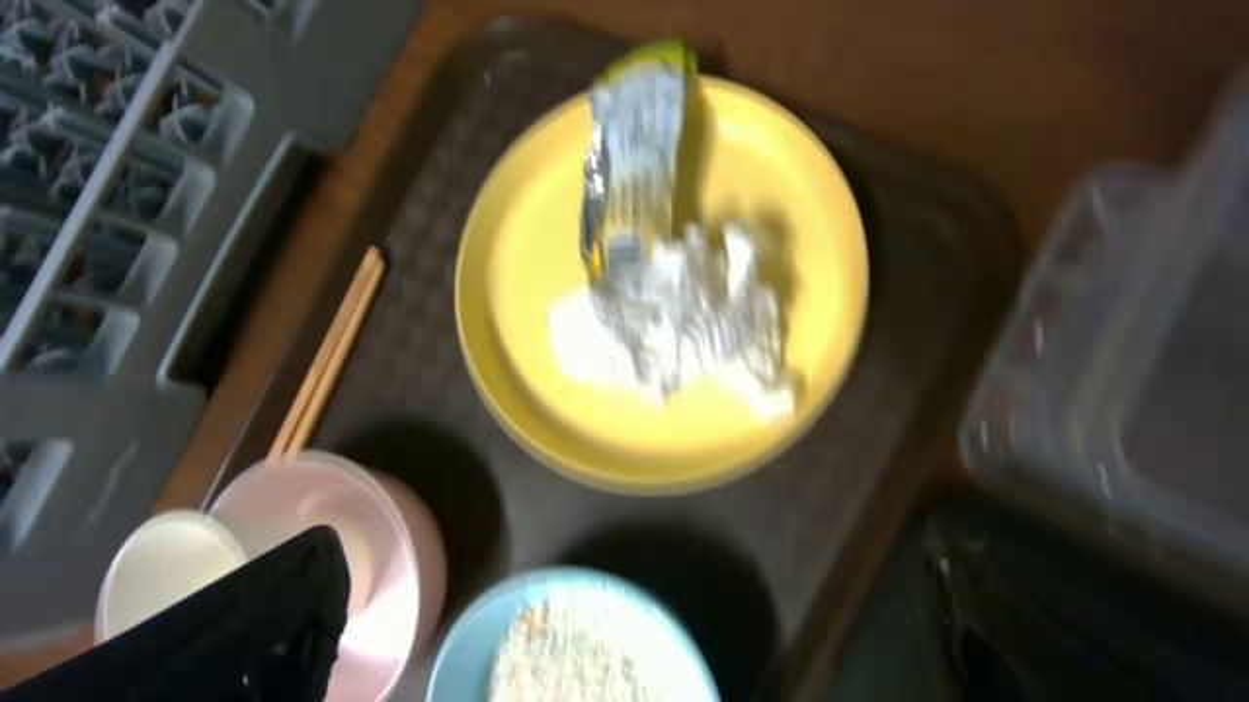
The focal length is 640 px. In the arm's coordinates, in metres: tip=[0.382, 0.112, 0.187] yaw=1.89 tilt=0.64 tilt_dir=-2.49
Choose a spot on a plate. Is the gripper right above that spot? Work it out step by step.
Plate: at (629, 638)
Spot straight below the gripper: (724, 501)
Gap right in the picture ≈ -0.042 m
Gap up in the picture ≈ -0.059 m
Picture right, in the arm's axes = (cos(yaw), sin(yaw)) = (cos(1.89), sin(1.89)) = (-0.314, 0.949)
Picture up, in the arm's axes = (-sin(yaw), cos(yaw)) = (-0.949, -0.314)
Move = gap right × picture right + gap up × picture up = -0.042 × (-0.314, 0.949) + (-0.059) × (-0.949, -0.314) = (0.069, -0.021) m
Target = tip + move = (0.382, 0.112) + (0.069, -0.021) = (0.451, 0.091) m
Distance to move = √(0.069² + (-0.021)²) = 0.072 m
Lined up (within 0.02 m)? 0.072 ≥ 0.02, so no
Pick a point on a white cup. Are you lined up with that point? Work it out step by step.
White cup: at (168, 566)
Spot straight below the gripper: (724, 501)
Gap right in the picture ≈ -0.216 m
Gap up in the picture ≈ -0.026 m
Picture right, in the arm's axes = (cos(yaw), sin(yaw)) = (cos(1.89), sin(1.89)) = (-0.314, 0.949)
Picture up, in the arm's axes = (-sin(yaw), cos(yaw)) = (-0.949, -0.314)
Move = gap right × picture right + gap up × picture up = -0.216 × (-0.314, 0.949) + (-0.026) × (-0.949, -0.314) = (0.092, -0.197) m
Target = tip + move = (0.382, 0.112) + (0.092, -0.197) = (0.474, -0.085) m
Distance to move = √(0.092² + (-0.197)²) = 0.217 m
Lined up (within 0.02 m)? 0.217 ≥ 0.02, so no
